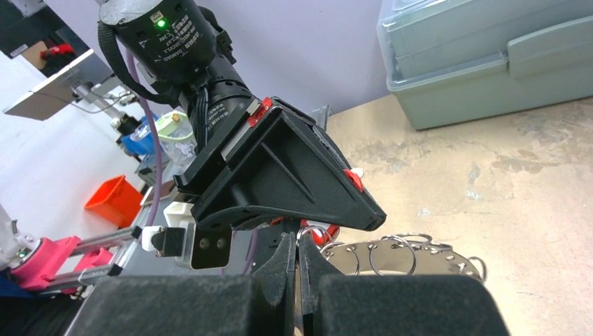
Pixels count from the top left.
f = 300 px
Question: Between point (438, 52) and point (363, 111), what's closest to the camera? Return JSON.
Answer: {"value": "point (438, 52)"}

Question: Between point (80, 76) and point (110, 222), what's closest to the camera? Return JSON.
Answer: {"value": "point (80, 76)"}

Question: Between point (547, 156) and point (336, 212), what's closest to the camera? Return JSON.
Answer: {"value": "point (336, 212)"}

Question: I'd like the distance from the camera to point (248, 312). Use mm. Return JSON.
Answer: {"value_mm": 34}

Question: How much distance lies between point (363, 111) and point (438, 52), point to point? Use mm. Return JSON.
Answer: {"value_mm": 258}

